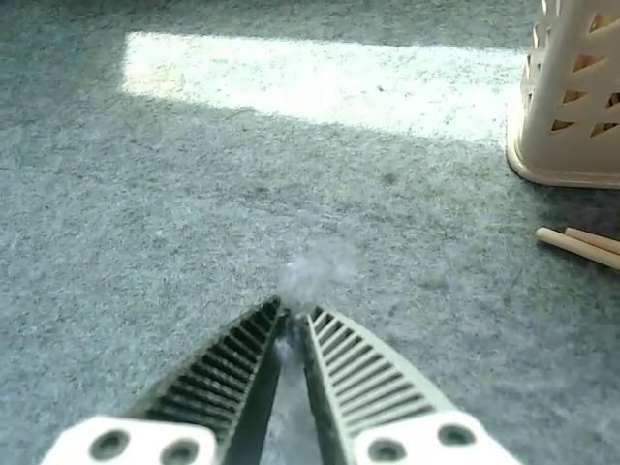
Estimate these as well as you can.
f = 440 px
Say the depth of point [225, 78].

0.294 m

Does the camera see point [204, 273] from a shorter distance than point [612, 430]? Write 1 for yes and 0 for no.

0

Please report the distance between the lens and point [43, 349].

0.208 m

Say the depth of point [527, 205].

0.203 m

